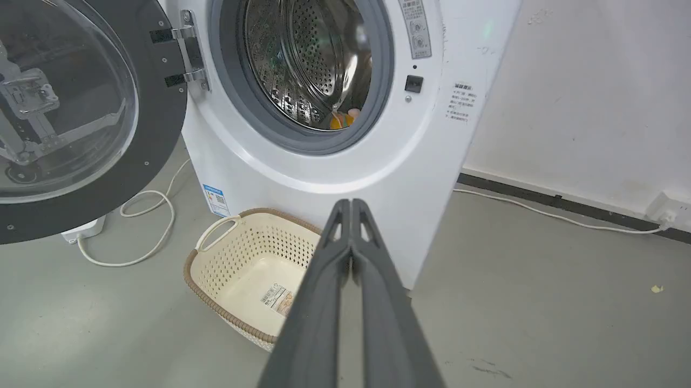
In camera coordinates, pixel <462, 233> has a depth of 81.7 cm.
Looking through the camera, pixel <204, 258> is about 55.6 cm away.
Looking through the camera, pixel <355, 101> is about 83.9 cm away.
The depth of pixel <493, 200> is 94.1 cm.
